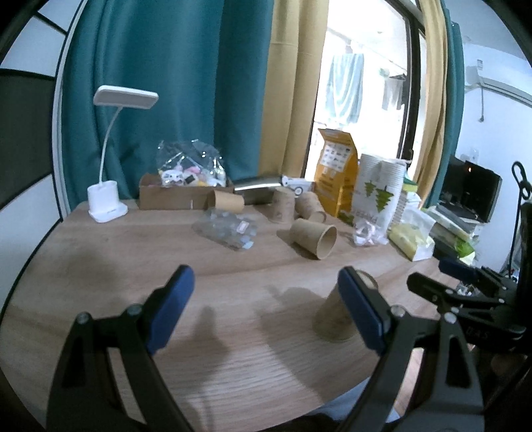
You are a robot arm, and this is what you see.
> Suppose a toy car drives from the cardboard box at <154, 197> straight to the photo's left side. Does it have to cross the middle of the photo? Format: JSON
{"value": "no"}
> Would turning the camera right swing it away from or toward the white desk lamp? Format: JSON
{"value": "away from"}
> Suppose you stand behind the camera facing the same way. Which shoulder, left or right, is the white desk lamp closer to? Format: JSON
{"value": "left"}
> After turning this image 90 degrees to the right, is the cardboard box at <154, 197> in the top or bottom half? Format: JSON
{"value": "top"}
